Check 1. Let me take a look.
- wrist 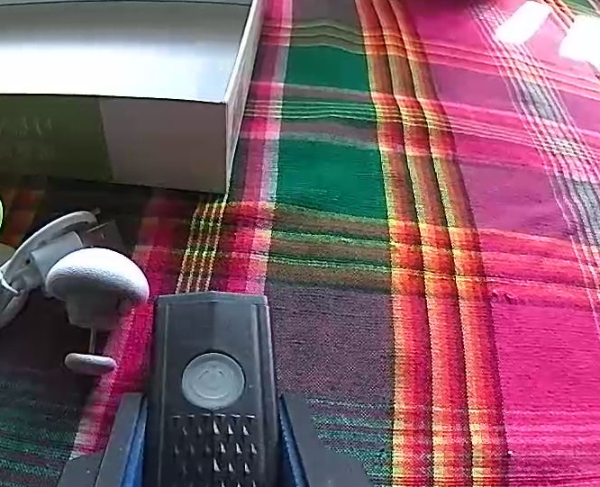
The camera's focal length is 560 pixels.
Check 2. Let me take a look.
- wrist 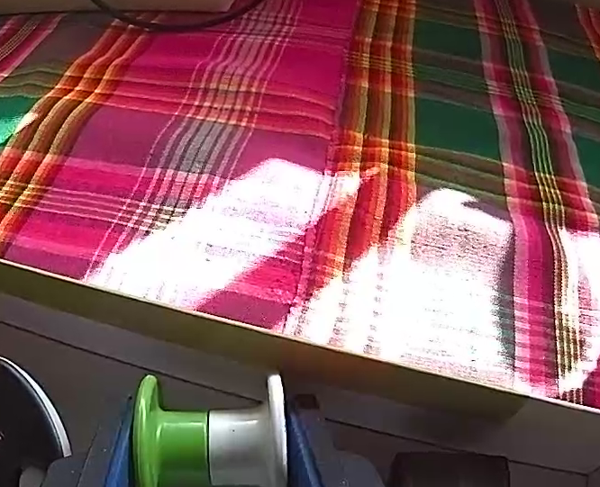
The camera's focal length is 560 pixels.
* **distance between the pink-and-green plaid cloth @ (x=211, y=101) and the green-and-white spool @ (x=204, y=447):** 0.158 m
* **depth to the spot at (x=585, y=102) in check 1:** 0.256 m
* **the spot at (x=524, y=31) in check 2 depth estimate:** 0.290 m
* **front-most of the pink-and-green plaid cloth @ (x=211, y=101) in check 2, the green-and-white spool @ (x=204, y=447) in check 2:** the green-and-white spool
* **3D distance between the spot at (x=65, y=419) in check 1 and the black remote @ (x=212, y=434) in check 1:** 0.046 m
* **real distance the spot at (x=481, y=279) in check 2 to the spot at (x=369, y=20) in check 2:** 0.170 m
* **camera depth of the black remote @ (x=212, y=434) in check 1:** 0.100 m
